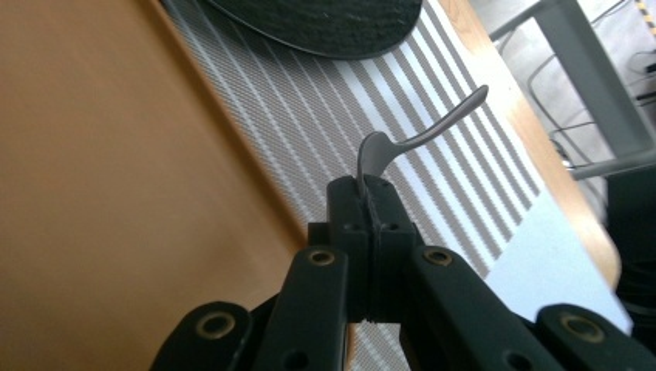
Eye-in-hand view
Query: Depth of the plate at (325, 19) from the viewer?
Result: 0.20 meters
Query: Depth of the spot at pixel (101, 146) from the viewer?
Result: 0.13 meters
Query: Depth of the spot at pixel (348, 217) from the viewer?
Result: 0.09 meters
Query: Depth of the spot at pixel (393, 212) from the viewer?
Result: 0.09 meters
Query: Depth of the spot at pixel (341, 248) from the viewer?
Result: 0.08 meters
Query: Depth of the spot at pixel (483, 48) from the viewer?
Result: 0.30 meters
